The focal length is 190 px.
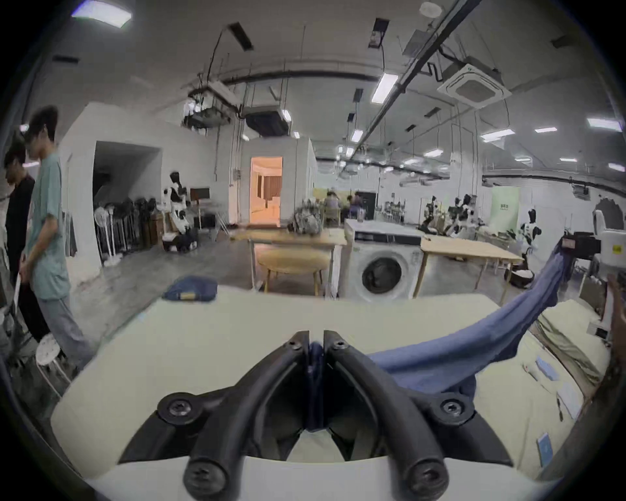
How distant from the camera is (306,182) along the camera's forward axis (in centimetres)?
597.3

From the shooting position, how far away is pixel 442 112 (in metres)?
4.815

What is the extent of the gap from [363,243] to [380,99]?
3784 mm

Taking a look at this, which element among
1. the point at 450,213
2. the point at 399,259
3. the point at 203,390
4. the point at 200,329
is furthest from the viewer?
the point at 450,213

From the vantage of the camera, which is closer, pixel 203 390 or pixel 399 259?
pixel 203 390

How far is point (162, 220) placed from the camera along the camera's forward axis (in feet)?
11.627

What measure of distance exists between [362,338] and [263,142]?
261.73 inches

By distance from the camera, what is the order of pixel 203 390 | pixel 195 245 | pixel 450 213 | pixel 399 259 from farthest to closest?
pixel 450 213 → pixel 195 245 → pixel 399 259 → pixel 203 390

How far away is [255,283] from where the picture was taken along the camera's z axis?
1.880 m

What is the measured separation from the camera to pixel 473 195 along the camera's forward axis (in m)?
4.584

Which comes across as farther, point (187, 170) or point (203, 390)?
point (187, 170)

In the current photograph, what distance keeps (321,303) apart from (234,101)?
4.841 metres

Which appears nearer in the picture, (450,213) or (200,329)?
(200,329)

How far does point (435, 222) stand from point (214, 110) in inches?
309.57

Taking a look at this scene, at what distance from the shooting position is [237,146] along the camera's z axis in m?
5.275

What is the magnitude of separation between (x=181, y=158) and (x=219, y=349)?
543.3cm

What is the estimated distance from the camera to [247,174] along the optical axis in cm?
583.5

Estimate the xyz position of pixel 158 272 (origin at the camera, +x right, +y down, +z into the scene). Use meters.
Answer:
(-2.353, 0.324, 2.169)

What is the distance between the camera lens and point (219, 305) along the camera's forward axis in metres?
0.780

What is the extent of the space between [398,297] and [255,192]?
6.105m

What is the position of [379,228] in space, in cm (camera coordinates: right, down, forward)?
(52.9, -18.0, 143.3)

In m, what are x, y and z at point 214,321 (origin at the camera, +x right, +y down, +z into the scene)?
(-0.410, 0.292, 0.662)

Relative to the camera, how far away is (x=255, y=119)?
13.731ft
